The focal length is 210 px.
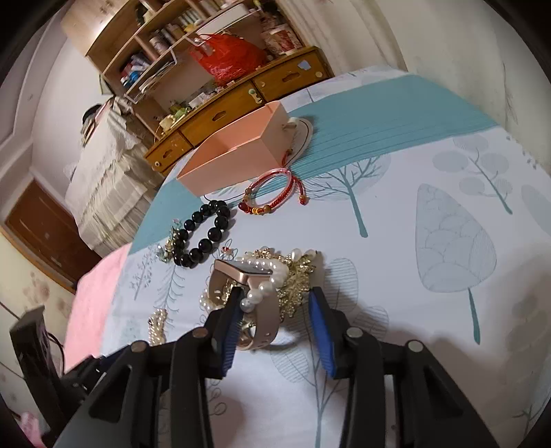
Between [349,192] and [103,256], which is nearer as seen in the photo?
[349,192]

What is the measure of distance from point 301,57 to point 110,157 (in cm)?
139.0

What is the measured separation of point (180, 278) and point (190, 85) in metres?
1.611

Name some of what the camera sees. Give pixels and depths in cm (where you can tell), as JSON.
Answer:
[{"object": "gold leafy brooch", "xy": [296, 276], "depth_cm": 12.9}, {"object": "watch", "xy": [267, 316], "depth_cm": 10.9}, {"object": "pearl bracelet", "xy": [277, 274]}, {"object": "bedspread", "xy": [413, 276], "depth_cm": 10.4}]

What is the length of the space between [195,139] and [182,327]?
3.734ft

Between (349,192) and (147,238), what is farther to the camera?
(147,238)

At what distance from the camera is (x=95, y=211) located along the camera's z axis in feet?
4.338

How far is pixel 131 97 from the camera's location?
3.074ft

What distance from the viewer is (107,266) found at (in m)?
0.859

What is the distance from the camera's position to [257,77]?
78.4cm

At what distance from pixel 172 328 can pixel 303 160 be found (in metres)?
0.231

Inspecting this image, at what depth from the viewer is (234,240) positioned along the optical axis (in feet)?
0.679

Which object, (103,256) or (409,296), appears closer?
(409,296)

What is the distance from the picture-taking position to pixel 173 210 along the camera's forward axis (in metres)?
0.352

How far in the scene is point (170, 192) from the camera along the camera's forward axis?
428 mm

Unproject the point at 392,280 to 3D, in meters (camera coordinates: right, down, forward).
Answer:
(0.069, 0.026, 0.110)

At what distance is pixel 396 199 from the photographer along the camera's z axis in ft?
0.452

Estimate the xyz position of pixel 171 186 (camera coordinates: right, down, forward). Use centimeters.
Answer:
(-25.5, -12.2, 45.6)
